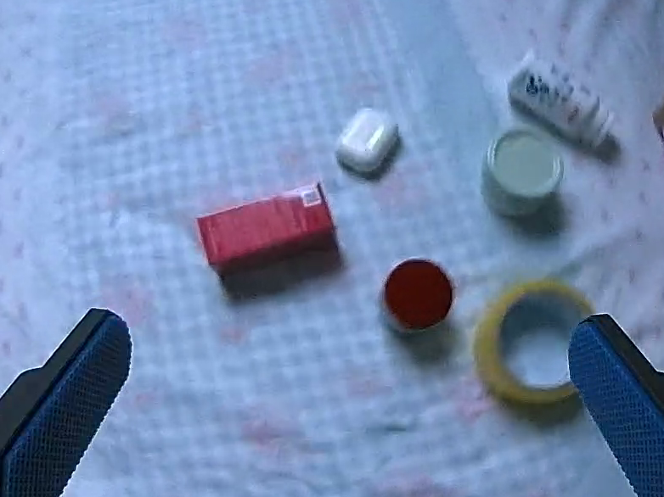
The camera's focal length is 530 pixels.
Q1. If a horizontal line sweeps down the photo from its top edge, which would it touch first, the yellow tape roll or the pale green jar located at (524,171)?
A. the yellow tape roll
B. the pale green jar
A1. B.

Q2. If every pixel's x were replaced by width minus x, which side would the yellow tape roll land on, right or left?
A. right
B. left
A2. B.

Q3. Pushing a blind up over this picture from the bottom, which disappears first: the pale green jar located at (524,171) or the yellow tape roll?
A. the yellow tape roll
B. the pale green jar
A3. A.

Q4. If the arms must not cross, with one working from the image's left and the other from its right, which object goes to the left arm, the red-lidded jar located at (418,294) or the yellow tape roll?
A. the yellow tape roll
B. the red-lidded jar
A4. B.

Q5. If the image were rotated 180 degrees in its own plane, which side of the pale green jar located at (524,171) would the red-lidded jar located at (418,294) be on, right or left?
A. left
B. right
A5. B.

